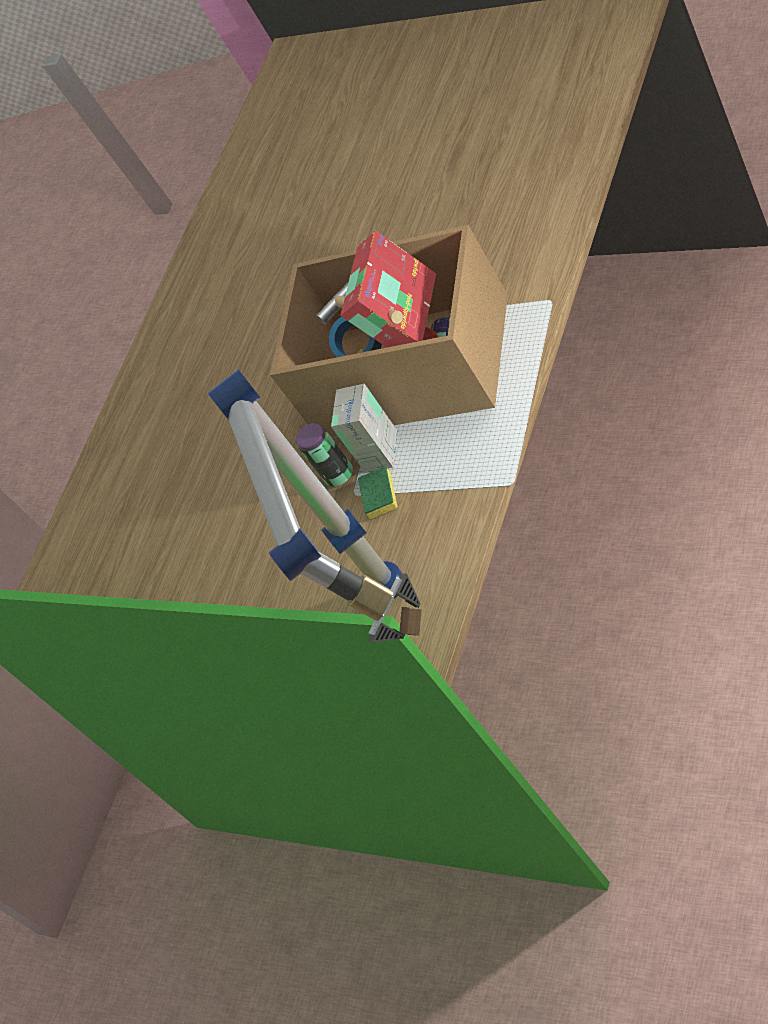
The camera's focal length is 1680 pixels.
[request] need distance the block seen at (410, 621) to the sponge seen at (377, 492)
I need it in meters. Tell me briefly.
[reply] Estimated: 0.67 m.
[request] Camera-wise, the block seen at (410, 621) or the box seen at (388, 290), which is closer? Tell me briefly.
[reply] The block, by the look of it.
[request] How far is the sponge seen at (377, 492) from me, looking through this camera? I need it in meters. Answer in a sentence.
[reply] The depth is 3.34 m.
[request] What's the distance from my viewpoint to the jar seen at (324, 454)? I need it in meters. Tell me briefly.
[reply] Approximately 3.36 m.
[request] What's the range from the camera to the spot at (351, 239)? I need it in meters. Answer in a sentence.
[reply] Its depth is about 3.86 m.
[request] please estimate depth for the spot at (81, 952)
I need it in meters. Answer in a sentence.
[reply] The camera is 4.21 m from the spot at (81, 952).
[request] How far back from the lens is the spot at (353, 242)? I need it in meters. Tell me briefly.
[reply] Depth: 3.85 m.
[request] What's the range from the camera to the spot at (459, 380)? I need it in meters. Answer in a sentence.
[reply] The spot at (459, 380) sits about 3.31 m away.
